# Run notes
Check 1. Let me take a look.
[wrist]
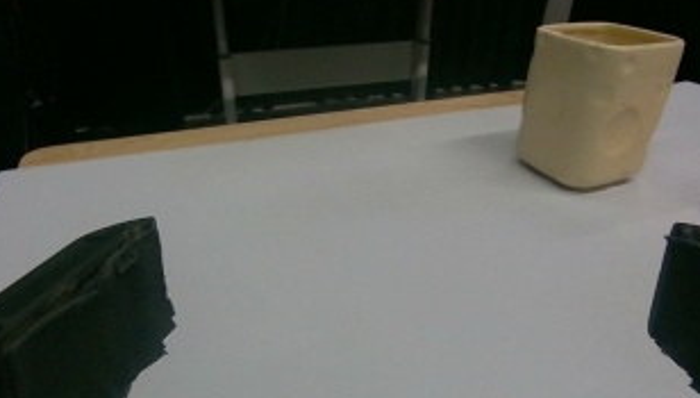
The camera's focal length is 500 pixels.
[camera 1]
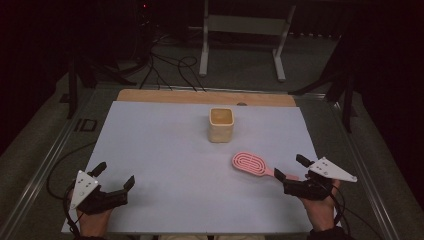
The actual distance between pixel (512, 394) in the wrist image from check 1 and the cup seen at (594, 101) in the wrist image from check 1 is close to 22.5 cm.
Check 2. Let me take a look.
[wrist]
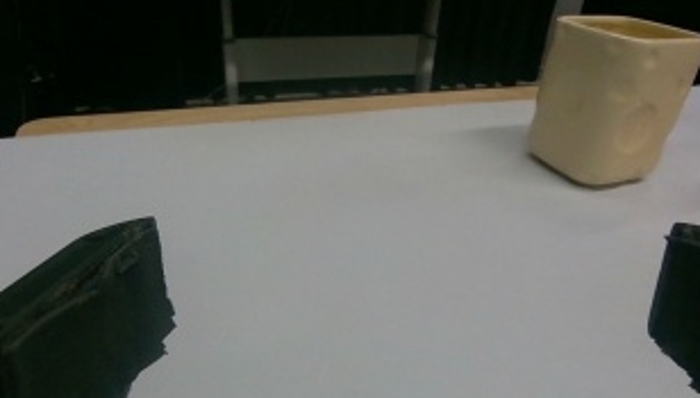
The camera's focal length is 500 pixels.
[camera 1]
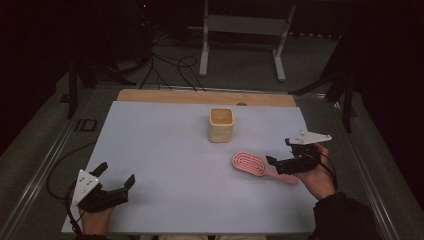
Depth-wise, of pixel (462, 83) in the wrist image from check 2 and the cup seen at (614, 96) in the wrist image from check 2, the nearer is the cup seen at (614, 96) in the wrist image from check 2.
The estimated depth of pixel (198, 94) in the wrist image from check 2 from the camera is 175.7 cm.
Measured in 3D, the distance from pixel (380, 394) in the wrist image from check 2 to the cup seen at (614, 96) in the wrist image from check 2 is 26.1 cm.
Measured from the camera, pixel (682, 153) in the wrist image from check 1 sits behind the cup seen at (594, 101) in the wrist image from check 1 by 10.8 cm.
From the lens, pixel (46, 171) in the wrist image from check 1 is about 40.3 cm away.
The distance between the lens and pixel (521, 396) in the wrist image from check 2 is 20.3 cm.
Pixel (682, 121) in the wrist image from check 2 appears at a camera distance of 52.6 cm.
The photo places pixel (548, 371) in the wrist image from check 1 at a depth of 22.6 cm.
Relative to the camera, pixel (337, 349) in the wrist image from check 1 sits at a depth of 23.9 cm.
